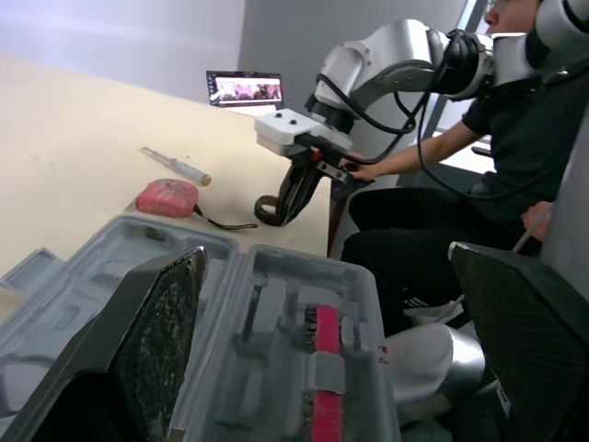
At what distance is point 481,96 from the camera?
374 mm

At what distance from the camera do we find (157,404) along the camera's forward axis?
6.9cm

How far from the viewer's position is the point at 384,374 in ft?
0.75

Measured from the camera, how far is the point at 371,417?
8.28 inches

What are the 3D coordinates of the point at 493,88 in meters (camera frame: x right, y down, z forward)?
(0.199, -0.134, 0.362)

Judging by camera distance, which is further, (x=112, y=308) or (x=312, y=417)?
(x=312, y=417)

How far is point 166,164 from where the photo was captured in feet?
1.55

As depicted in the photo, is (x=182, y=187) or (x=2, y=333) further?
(x=182, y=187)

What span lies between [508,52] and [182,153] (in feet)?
1.32

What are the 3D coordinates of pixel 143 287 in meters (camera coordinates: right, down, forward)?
(-0.029, 0.013, 0.069)

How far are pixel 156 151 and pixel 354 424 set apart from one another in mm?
424

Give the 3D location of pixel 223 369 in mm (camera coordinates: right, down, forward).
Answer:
(-45, 92, 225)

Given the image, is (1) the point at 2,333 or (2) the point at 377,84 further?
(2) the point at 377,84

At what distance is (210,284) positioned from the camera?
0.28 m

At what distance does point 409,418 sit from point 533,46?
376 millimetres

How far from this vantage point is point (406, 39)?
331mm

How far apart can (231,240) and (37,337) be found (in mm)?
156

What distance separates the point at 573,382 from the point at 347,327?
0.714ft

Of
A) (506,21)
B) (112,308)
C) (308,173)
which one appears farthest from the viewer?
(506,21)

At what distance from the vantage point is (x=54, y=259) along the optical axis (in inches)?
10.71

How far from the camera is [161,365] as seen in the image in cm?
7.1

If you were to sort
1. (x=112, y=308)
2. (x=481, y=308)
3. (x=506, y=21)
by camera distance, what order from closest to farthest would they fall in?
(x=112, y=308) → (x=481, y=308) → (x=506, y=21)

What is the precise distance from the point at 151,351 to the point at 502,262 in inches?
2.92
